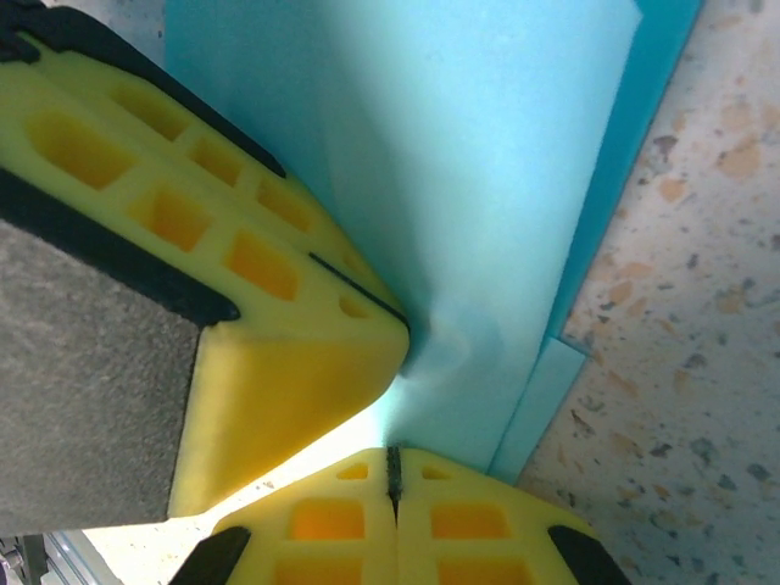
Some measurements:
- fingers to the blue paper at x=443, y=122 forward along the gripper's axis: 6 mm.
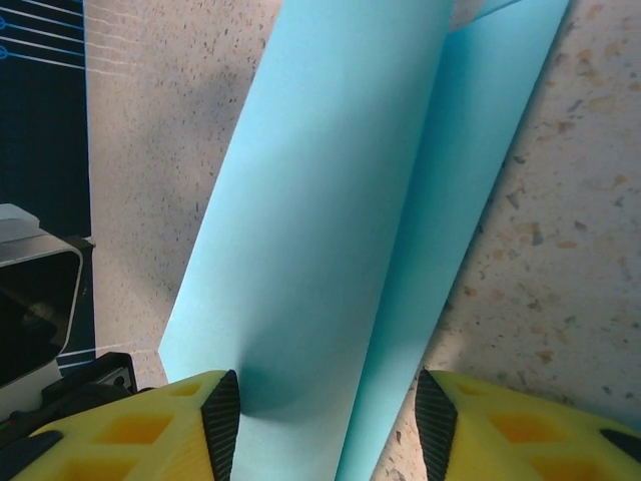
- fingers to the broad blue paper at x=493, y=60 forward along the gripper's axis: 24 mm.
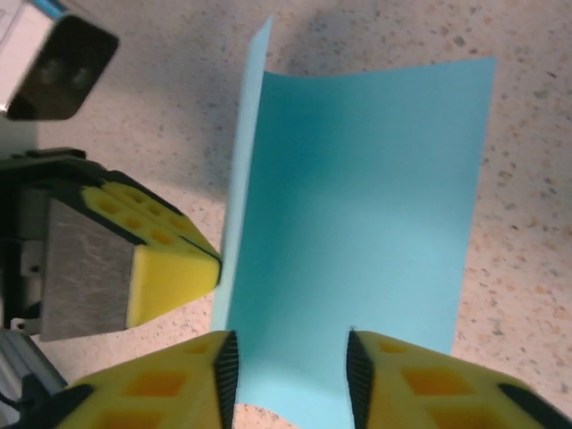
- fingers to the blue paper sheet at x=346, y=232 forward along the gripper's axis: 91 mm.
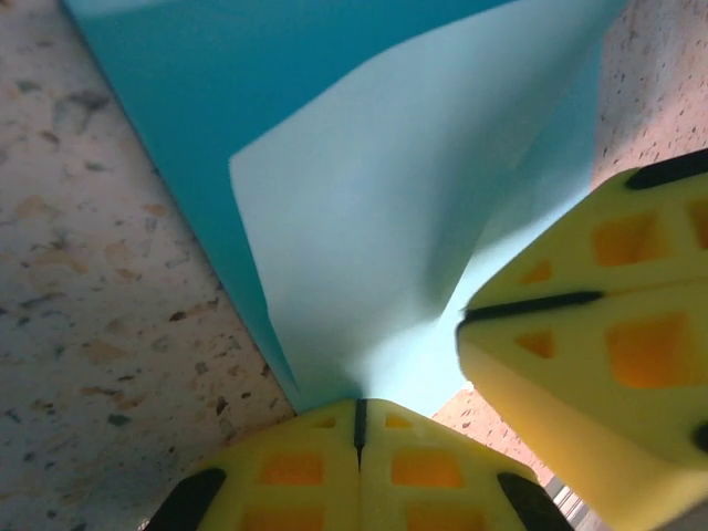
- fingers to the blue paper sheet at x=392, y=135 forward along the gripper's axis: 6 mm.
